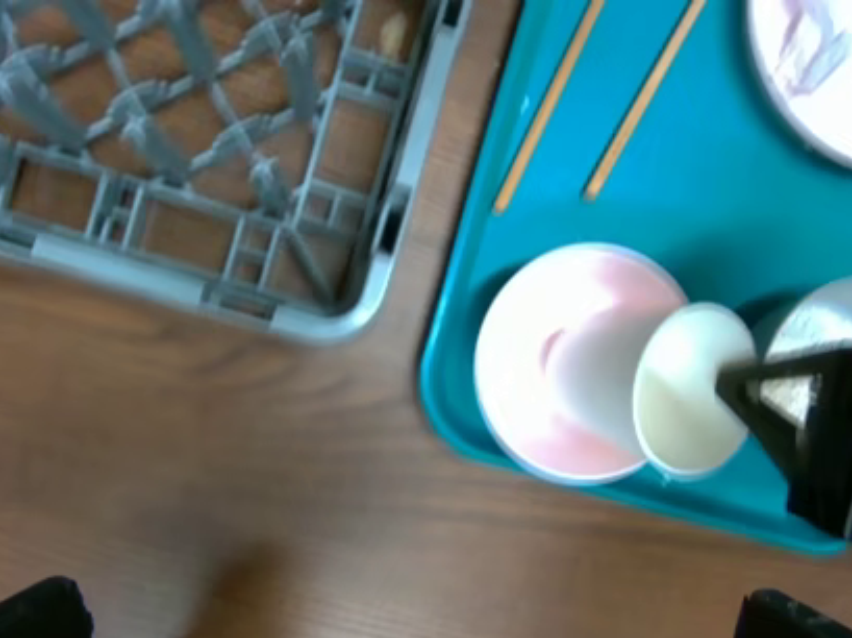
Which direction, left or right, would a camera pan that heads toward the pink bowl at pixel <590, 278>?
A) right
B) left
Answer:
A
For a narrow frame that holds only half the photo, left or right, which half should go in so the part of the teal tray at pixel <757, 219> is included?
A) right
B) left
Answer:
A
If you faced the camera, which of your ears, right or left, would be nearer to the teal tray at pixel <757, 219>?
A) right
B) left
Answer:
B
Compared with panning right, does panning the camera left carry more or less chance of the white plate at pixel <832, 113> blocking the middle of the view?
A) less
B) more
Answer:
A
